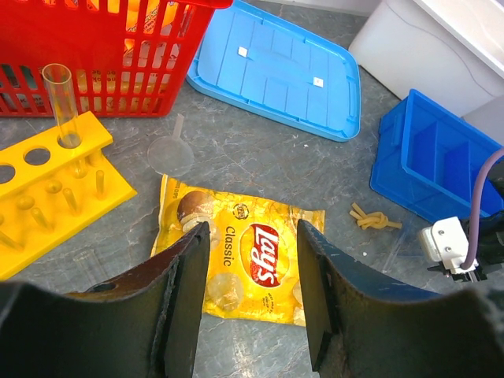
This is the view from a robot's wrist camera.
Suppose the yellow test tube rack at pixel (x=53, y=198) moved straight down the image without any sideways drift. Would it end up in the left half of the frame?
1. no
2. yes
2

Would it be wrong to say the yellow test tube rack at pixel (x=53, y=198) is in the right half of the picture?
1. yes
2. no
1

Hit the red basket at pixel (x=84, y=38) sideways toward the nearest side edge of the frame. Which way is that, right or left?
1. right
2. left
2

